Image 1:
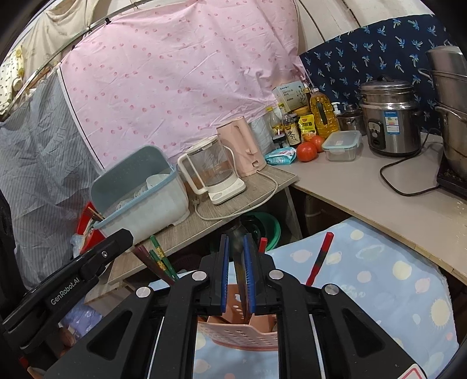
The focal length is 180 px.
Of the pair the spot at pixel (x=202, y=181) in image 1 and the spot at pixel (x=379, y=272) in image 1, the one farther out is the spot at pixel (x=202, y=181) in image 1.
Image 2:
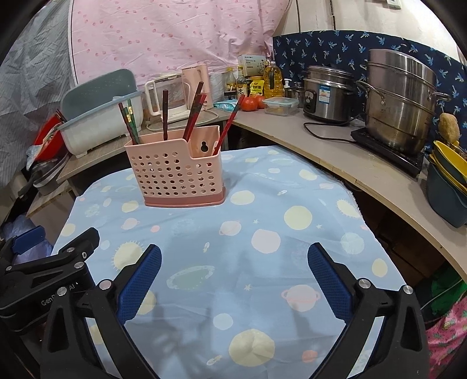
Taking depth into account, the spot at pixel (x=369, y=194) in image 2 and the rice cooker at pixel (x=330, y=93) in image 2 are 19.8 inches apart.
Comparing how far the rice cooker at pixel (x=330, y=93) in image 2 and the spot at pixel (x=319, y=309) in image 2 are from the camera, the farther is the rice cooker at pixel (x=330, y=93) in image 2.
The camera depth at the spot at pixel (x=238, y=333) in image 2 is 6.9 inches.
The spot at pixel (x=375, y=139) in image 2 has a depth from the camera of 17.8 inches.
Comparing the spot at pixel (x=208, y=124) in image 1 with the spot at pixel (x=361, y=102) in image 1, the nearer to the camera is the spot at pixel (x=361, y=102) in image 1.
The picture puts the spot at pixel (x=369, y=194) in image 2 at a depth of 13.2 inches.
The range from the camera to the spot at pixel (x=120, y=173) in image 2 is 20.6 inches.
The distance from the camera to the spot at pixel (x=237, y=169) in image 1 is 30.3 inches.
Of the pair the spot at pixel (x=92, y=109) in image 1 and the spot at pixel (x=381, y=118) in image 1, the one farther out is the spot at pixel (x=92, y=109) in image 1.
